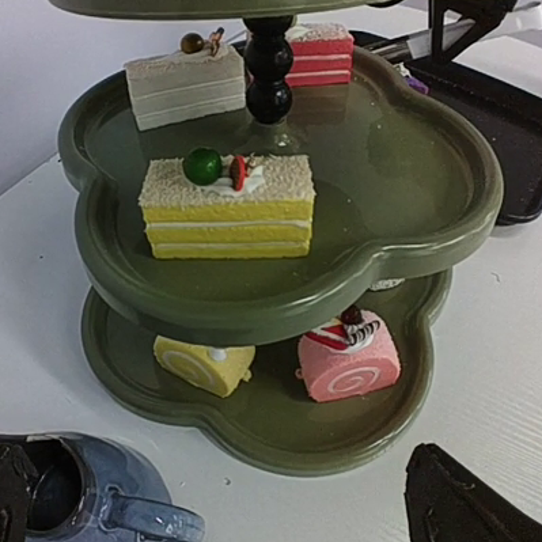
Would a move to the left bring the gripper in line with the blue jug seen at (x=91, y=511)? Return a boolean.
True
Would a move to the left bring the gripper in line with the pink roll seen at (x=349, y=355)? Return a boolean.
False
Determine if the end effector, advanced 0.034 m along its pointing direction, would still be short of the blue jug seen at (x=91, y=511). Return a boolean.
True
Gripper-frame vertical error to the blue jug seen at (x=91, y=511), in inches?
In gripper coordinates, the vertical correction needed to align with the blue jug seen at (x=91, y=511) is 3.8 in down.
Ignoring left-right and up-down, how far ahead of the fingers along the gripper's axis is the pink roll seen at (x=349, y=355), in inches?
Close to 5.2 in.
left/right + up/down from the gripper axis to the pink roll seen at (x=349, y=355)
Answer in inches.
To center the pink roll seen at (x=349, y=355) on the tool axis, the gripper moves 2.8 in to the right and 3.0 in down.
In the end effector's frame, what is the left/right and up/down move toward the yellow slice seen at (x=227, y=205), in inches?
The gripper should go 0.1 in to the right and 1.0 in up.
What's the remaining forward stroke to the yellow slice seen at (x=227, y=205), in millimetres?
I'd say 98 mm.
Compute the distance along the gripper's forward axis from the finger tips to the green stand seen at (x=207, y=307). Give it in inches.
3.1 in from the fingertips.
